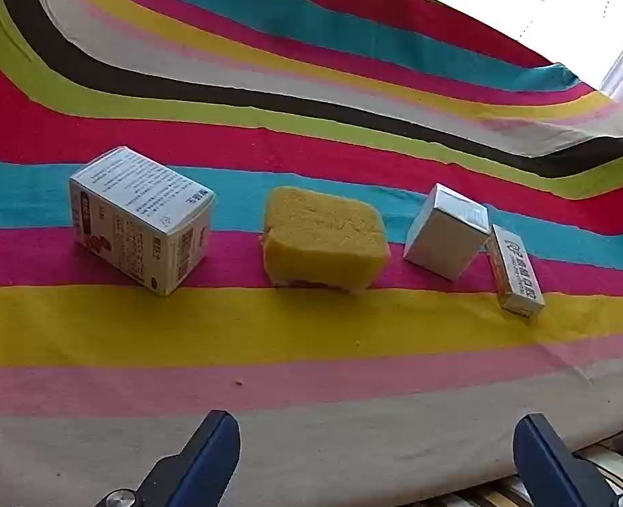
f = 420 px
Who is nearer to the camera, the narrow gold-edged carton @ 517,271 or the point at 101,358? the point at 101,358
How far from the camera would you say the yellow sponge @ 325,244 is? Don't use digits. eight inches
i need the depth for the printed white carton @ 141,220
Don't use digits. seven inches
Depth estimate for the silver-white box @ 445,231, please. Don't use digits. ten inches
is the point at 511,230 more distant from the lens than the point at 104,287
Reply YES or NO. YES
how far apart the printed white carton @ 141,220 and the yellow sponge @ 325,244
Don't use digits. four inches
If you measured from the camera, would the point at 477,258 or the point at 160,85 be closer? the point at 477,258
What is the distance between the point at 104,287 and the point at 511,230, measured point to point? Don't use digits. thirteen inches
